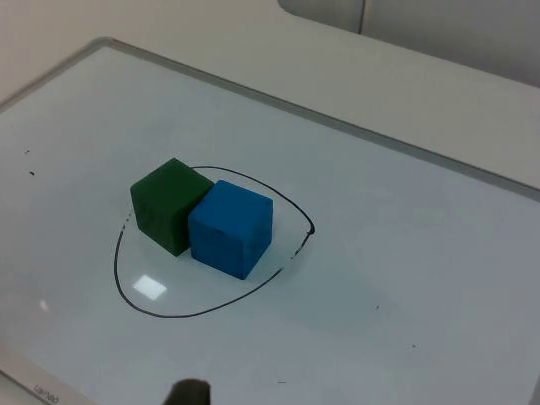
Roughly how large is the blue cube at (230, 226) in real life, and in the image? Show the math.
True size ~ 6.7 cm
Endpoints: (213, 267), (246, 190)
Size in the image = sqrt((246 - 213)**2 + (267 - 190)**2) = 84 px
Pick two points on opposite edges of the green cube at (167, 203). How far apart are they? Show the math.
True size ~ 6.6 cm
Endpoints: (148, 235), (190, 168)
Size in the image = sqrt((190 - 148)**2 + (235 - 168)**2) = 79 px
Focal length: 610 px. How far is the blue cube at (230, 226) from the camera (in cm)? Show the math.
Depth = focal length * true size / size in the image = 610 * 6.7 / 84 = 48.7 cm
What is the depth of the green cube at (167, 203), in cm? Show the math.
Depth = focal length * true size / size in the image = 610 * 6.6 / 79 = 51.0 cm
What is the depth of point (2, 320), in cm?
45.9
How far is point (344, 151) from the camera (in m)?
0.599
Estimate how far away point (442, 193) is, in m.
0.560
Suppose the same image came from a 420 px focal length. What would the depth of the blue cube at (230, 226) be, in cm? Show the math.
Depth = focal length * true size / size in the image = 420 * 6.7 / 84 = 33.5 cm
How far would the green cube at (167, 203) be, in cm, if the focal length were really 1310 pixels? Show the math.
Depth = focal length * true size / size in the image = 1310 * 6.6 / 79 = 109.4 cm
